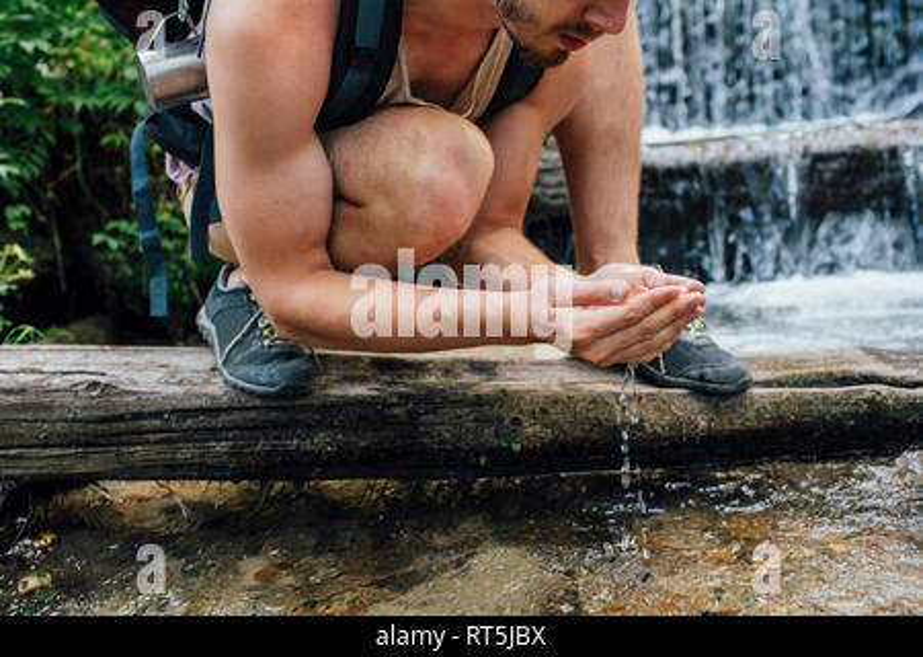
(1) I need the actual distance from the surface at [915, 458] to the surface at [302, 224], not the on-screen one. Use m. Roughly is fine. Digits only.
Solution: 0.9
(2) Tell me the distance from the viewpoint to the gray sneaker @ [251, 343]. Use m. Roughly is fine. Digits only.
Solution: 1.7
(3) Quick one: depth of the surface at [587, 491]? Use m. Roughly is fine. Digits only.
Solution: 1.7
(4) How far is the gray sneaker @ [251, 343] located from the surface at [587, 491]? Use m. Roughly is fine. Digits only.
Solution: 0.5
(5) Is the surface at [302, 224] more distant from the camera than 2.9 m? (Y/N)
Solution: N.
(6) distance from camera to the surface at [915, 458]? Use m. Roughly is fine. Digits only.
Solution: 1.7
(7) How far away from the viewer does the surface at [540, 520] sit? Use m. Roughly is fine. Digits only.
Solution: 1.6
